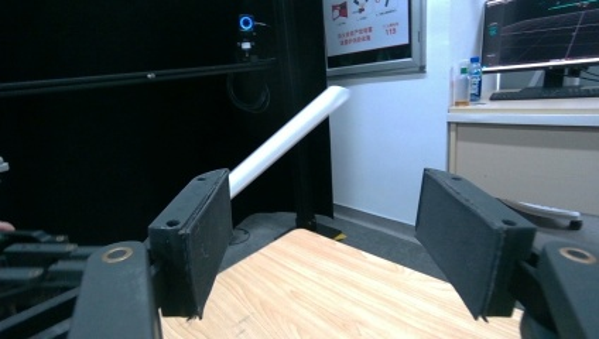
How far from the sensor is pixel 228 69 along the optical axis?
149.0cm

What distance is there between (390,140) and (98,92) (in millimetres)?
1384

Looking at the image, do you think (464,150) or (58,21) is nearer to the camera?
(58,21)

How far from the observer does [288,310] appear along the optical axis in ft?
1.711

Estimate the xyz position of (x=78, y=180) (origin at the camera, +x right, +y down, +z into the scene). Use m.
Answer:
(-0.885, 0.044, 1.223)

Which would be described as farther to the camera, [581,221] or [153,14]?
[581,221]

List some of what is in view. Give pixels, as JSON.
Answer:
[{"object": "tube", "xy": [283, 144]}]

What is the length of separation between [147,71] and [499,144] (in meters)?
1.529

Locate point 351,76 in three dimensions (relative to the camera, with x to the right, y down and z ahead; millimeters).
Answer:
(294, -519, 1729)

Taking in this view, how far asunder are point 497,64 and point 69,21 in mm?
1912

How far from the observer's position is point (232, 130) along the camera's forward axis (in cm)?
167.4

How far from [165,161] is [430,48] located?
1.333m

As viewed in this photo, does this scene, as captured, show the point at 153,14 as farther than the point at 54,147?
Yes

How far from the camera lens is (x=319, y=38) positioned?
1.486 m

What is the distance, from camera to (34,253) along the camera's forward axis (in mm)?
219

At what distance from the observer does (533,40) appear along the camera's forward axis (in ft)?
4.726

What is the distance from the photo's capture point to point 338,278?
1.912 feet

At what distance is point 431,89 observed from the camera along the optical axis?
1438 millimetres
